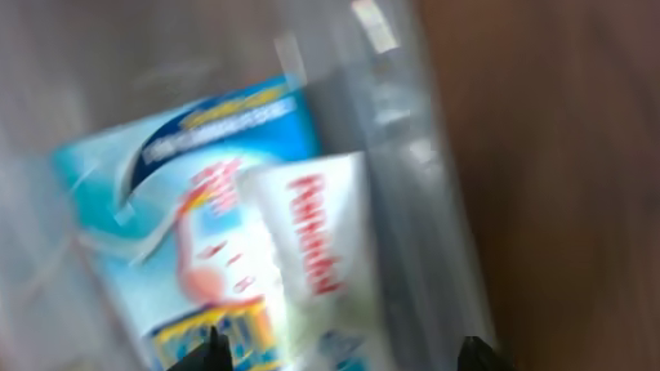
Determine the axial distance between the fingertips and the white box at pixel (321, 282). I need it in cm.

7.8

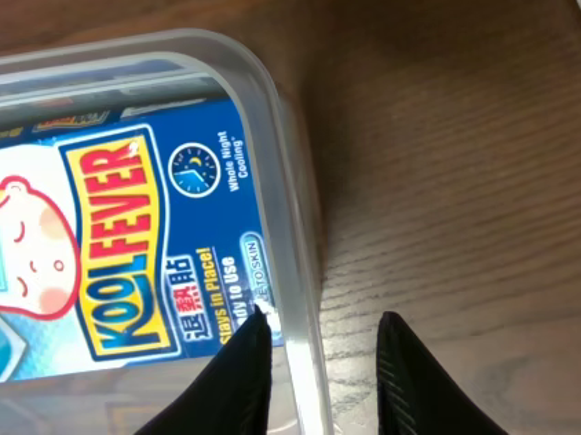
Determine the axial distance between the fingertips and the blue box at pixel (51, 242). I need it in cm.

8.3

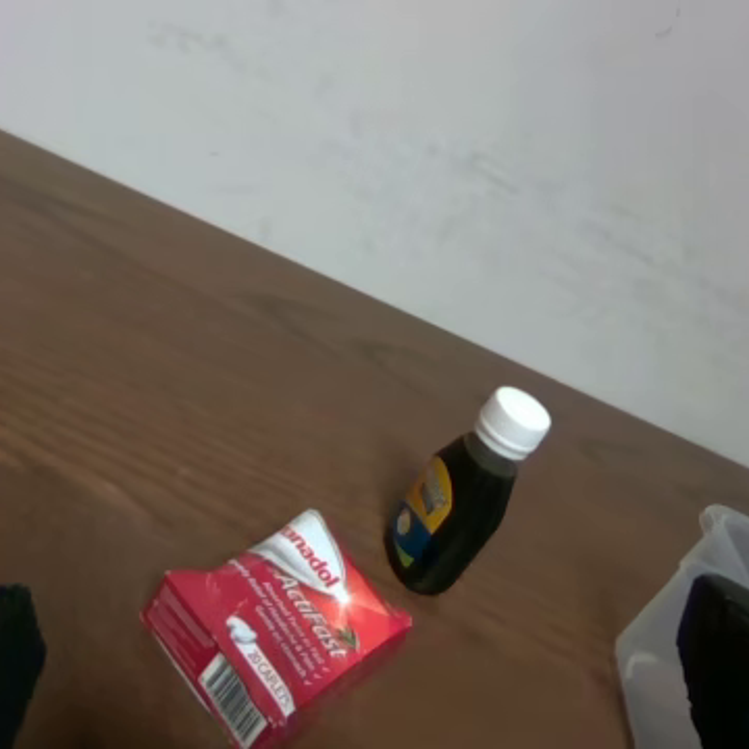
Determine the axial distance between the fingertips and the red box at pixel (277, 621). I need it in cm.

11.7

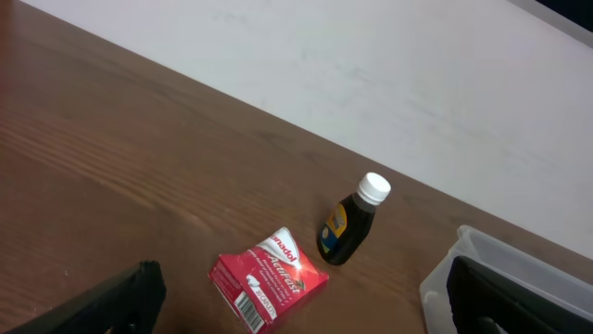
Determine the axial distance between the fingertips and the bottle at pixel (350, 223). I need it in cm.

19.1

